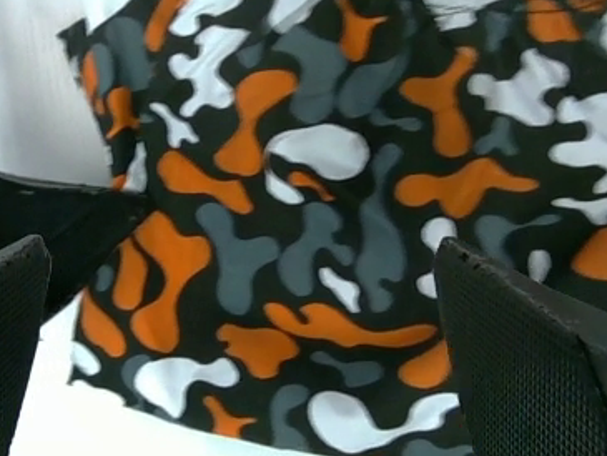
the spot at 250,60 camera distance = 0.314 m
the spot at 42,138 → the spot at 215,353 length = 0.161 m
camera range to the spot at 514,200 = 0.288 m
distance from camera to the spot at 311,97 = 0.308 m
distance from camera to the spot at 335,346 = 0.322 m
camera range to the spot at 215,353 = 0.334 m
